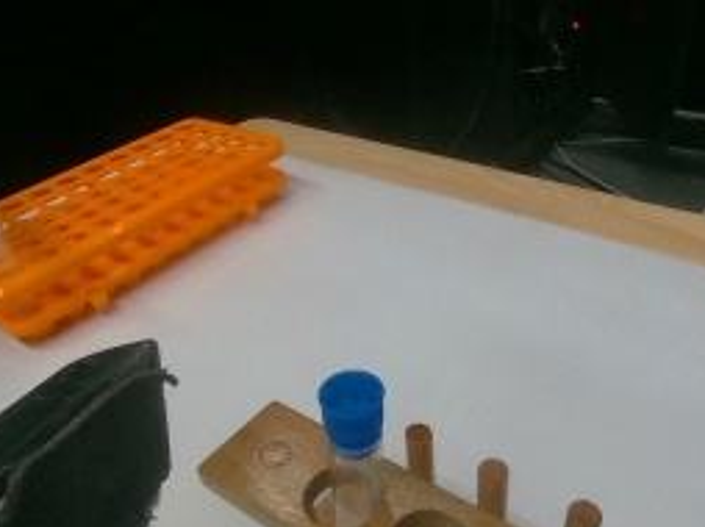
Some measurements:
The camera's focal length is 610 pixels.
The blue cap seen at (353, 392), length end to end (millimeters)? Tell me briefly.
Approximately 21 millimeters.

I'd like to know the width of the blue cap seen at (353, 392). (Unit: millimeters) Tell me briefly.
Probably around 14 millimeters.

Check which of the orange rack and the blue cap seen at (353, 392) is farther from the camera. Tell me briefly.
My answer is the orange rack.

